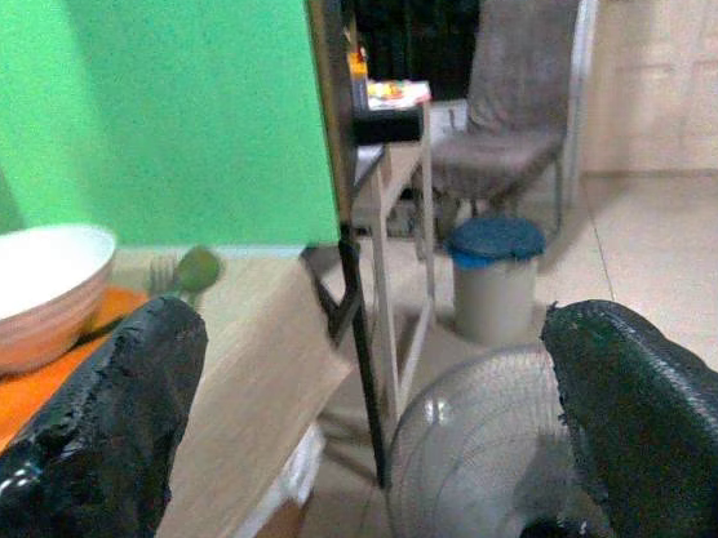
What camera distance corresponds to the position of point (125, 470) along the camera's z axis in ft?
0.221

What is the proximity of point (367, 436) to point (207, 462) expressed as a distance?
806 mm

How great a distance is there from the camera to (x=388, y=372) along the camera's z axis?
0.948 metres

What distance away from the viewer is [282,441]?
1.370ft

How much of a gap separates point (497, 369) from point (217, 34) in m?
0.466

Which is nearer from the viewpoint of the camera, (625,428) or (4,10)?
(625,428)

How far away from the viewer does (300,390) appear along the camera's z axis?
1.474 ft

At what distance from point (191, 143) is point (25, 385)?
0.247 metres

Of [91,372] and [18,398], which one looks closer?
[91,372]

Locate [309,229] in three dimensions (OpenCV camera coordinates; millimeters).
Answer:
(-46, -37, 484)

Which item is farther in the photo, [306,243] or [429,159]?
[429,159]

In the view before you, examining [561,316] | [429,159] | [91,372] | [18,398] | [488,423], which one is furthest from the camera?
[429,159]

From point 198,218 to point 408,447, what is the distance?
37.9 cm

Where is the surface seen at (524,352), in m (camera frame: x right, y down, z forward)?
(0.192, 0.098, 0.616)

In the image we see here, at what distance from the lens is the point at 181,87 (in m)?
0.455

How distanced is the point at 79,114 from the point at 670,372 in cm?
54.9

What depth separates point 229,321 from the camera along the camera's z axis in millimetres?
403

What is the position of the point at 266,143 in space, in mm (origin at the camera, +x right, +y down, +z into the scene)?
(-81, -109, 458)

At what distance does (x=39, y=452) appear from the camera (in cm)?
5.7

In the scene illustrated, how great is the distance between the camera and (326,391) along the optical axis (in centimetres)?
49.4

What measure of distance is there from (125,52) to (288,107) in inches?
6.12

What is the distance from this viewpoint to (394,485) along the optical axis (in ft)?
2.198

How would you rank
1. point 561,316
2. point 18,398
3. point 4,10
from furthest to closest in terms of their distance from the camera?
point 4,10 → point 18,398 → point 561,316
